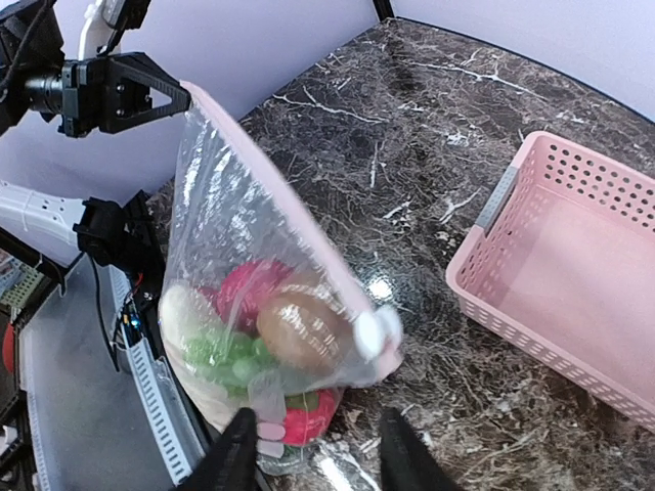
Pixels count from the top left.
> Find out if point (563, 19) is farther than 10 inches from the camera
Yes.
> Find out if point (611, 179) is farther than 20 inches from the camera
No.
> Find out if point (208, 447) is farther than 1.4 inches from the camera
Yes.
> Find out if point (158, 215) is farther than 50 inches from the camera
No.
